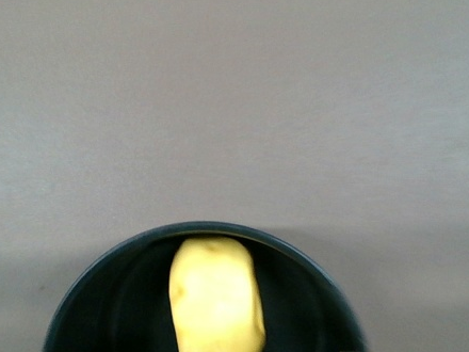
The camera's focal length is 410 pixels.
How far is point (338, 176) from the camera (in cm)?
29.4
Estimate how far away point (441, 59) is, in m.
0.292
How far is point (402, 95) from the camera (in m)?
0.293
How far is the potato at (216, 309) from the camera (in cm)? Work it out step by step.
Real span ≈ 5.3 cm
Edge pixels: (172, 316), (260, 304)
Span in pixels = √((260 − 172)² + (316 − 304)²) = 89 px
Distance = focal length × real span / span in pixels = 410 × 5.3 / 89 = 24.4 cm
